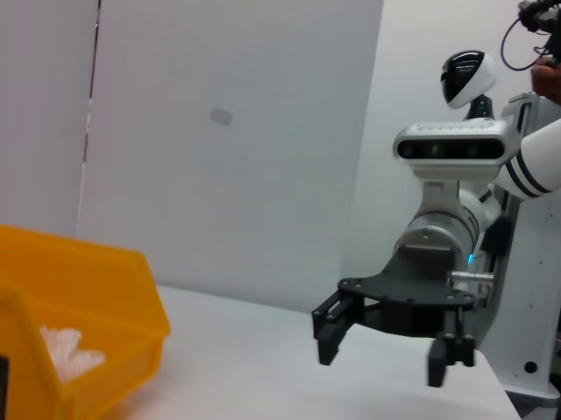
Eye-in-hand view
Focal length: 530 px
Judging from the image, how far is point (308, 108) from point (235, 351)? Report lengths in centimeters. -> ~34.8cm
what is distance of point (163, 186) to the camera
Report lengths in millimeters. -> ~774mm
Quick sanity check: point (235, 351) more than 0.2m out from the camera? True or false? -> True
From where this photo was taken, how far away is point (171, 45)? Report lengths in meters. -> ~0.756m
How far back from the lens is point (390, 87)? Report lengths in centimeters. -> ~232.3cm
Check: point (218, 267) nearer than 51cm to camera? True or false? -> False
